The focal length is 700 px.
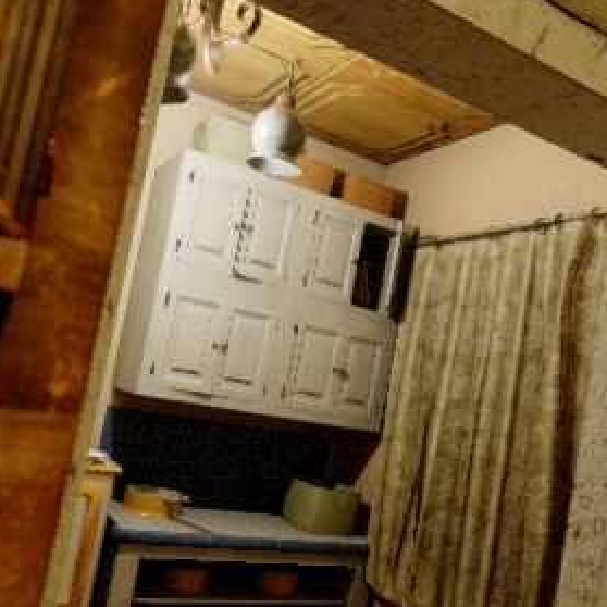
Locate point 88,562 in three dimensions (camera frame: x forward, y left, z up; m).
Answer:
(2.76, 0.85, -1.04)

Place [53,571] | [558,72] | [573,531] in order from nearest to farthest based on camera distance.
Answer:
[53,571]
[558,72]
[573,531]

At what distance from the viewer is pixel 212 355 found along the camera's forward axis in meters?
3.17

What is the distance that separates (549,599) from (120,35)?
96.6 inches

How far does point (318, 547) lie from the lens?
3210 mm

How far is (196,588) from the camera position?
3.10m

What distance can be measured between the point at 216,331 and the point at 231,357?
0.14 meters

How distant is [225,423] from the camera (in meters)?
3.71

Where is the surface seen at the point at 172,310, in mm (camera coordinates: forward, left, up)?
(3117, 573, -38)

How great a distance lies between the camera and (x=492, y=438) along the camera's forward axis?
9.22 feet

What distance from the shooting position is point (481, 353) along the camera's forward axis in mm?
3021

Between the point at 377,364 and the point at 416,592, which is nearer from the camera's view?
the point at 416,592

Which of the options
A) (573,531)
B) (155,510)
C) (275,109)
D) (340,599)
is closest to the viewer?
(573,531)

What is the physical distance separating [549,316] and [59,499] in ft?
8.06

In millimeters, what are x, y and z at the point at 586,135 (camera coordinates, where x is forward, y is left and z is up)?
(1440, -589, 344)

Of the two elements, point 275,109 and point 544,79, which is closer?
point 544,79

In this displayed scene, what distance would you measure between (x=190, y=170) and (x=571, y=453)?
1996mm

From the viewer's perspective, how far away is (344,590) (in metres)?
3.38

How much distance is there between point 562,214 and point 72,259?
257 cm

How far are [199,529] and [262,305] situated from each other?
1060 mm

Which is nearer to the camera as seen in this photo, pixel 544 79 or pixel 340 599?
pixel 544 79

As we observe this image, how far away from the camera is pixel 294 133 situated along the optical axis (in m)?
2.51

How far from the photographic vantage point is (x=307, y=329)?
3431 millimetres
